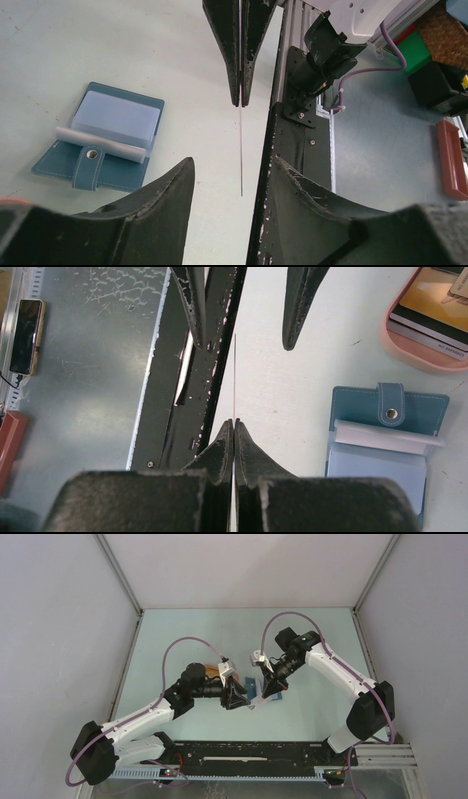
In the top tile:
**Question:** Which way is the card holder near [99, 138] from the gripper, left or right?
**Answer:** Looks like left.

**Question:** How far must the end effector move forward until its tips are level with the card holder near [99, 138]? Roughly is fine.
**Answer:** I'd say 8 centimeters.

